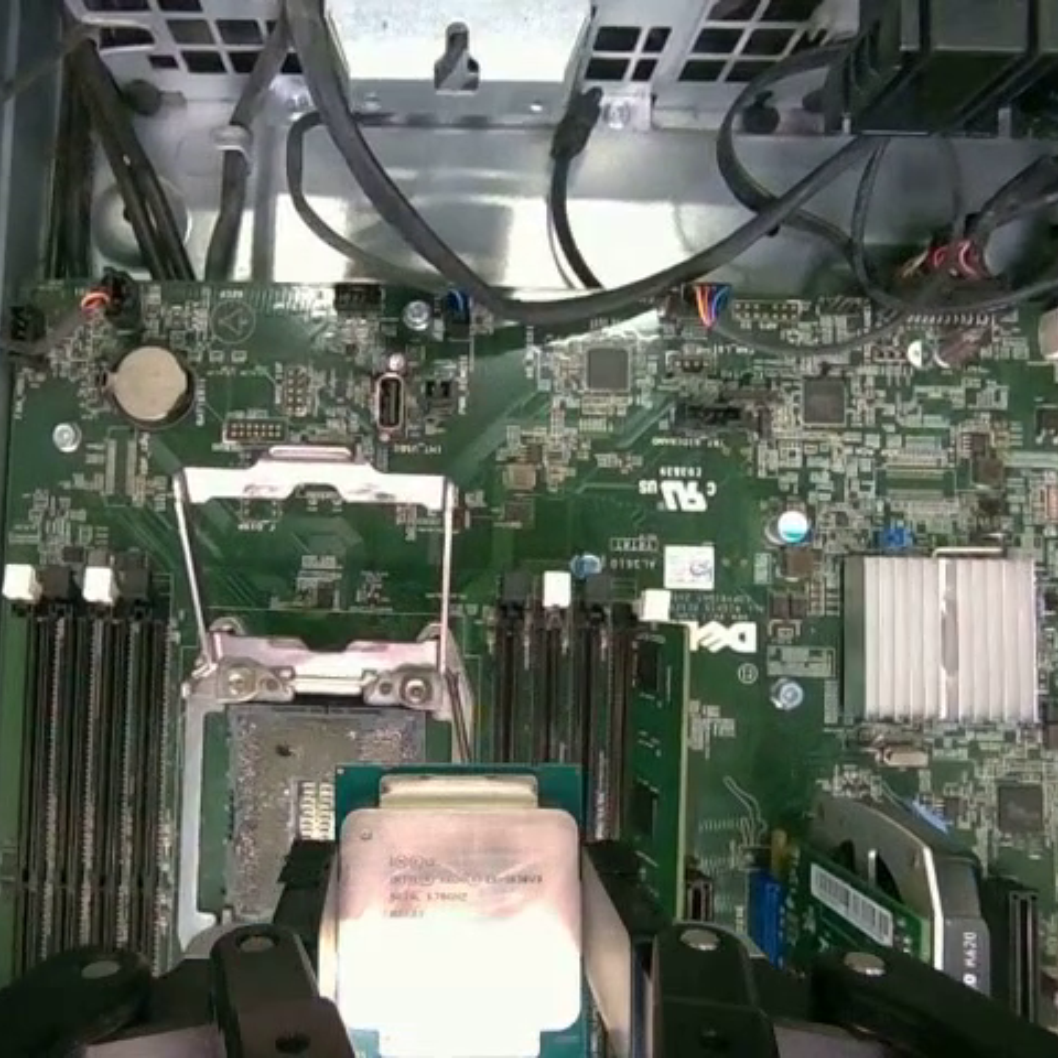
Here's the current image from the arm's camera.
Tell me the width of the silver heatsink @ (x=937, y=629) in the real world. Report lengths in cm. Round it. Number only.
5
